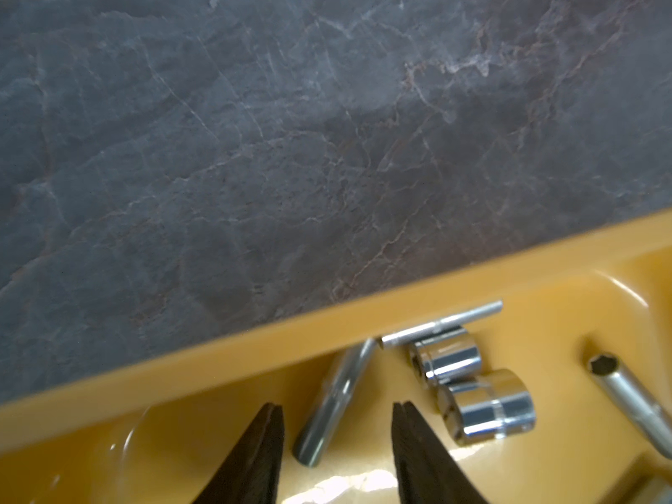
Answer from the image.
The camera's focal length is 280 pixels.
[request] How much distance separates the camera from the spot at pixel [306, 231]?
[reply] 10.9 centimetres
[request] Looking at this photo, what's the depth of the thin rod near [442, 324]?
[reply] 9.9 centimetres
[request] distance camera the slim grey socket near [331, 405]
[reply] 9.4 centimetres
